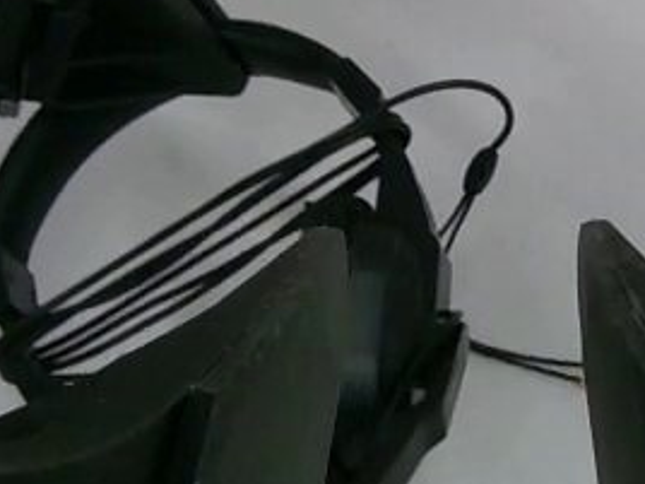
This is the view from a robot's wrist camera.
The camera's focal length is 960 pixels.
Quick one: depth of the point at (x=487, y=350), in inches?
The point at (x=487, y=350) sits about 17.6 inches away.
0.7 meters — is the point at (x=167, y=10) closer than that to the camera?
yes
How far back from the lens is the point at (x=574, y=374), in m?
0.438 meters, roughly.
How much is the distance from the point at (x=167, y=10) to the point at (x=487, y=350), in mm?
My estimate is 215 millimeters.
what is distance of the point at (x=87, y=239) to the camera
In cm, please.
Around 50.9 centimeters.
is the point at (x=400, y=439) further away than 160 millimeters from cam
yes
